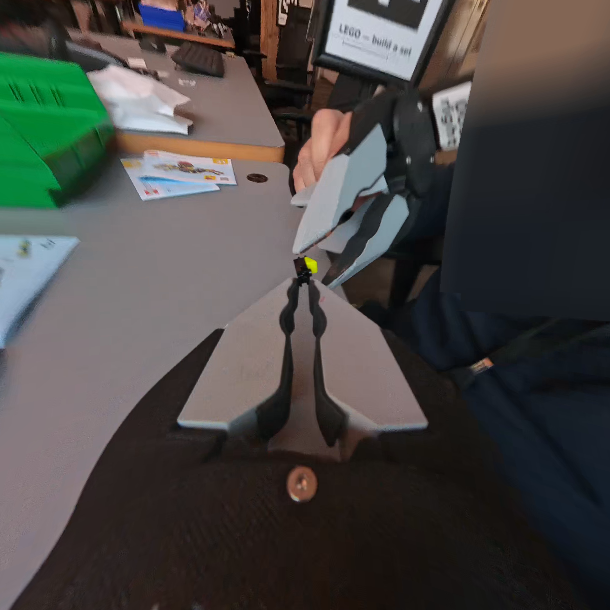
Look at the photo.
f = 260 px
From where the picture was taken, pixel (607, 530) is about 15.7 centimetres away.
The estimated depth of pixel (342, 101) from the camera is 114.4 centimetres.
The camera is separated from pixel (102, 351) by 18.7 centimetres.
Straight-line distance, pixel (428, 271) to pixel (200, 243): 59.9 centimetres.
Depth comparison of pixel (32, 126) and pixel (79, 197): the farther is pixel (32, 126).
